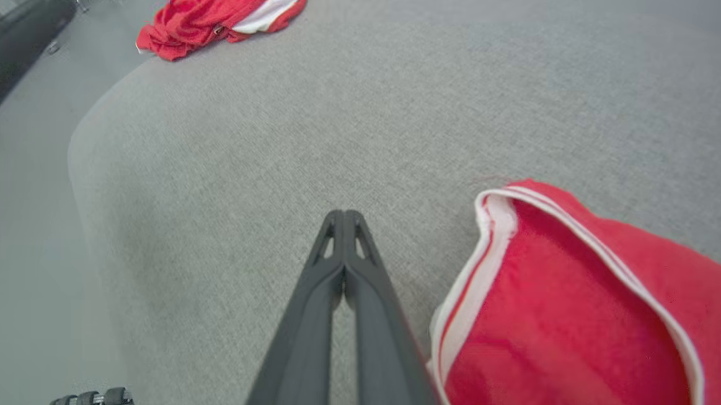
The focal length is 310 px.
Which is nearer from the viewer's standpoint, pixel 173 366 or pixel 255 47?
pixel 173 366

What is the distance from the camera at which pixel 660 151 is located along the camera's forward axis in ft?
0.551

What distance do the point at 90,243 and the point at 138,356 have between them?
129 mm

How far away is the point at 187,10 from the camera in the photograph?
34.5 cm

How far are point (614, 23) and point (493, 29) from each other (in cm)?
9.3

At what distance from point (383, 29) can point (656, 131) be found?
0.218 metres

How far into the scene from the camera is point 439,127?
20.4 centimetres

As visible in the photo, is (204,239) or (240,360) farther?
(204,239)

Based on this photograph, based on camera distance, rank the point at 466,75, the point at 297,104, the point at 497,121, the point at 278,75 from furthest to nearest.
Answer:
1. the point at 278,75
2. the point at 297,104
3. the point at 466,75
4. the point at 497,121

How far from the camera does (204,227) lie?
0.703 ft

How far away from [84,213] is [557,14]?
46.1 cm

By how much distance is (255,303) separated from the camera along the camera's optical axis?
0.177m

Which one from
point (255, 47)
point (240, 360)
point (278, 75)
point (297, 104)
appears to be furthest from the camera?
point (255, 47)

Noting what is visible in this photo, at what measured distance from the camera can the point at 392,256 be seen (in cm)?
16.8

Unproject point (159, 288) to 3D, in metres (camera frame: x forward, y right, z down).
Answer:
(0.205, -0.143, 0.061)

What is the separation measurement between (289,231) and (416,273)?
83 mm

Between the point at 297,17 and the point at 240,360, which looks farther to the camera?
the point at 297,17

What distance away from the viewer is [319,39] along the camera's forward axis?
291 mm

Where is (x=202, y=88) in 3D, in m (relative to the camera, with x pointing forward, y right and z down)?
(0.298, -0.161, -0.116)

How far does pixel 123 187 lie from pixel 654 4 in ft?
1.597

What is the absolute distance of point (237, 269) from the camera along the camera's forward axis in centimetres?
19.1

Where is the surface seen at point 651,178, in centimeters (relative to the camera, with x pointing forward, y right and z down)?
(16.1, 15.4, -1.3)

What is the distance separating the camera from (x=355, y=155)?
8.16 inches
